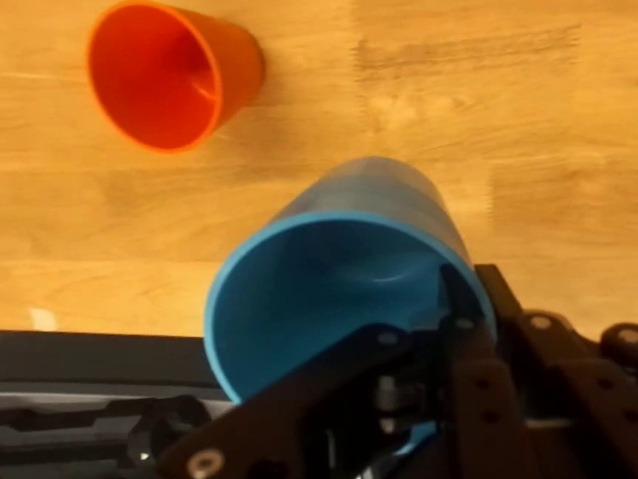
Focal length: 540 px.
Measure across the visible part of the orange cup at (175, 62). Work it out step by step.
Real size: about 8.0 cm
Edges: (153, 150), (188, 11)
Size in pixels = sqrt((188 - 153)^2 + (150 - 11)^2) = 143 px
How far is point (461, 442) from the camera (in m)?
0.081
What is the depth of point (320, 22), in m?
0.338
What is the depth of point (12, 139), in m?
0.423
